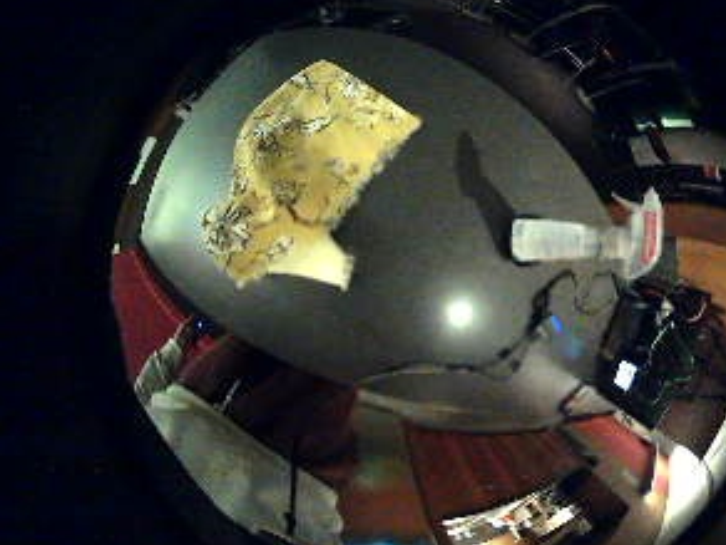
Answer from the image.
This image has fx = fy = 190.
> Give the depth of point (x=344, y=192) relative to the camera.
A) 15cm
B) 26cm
B)
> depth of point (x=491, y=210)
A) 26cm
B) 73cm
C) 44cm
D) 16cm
A)
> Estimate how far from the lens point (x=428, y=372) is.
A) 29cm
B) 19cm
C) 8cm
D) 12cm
A)
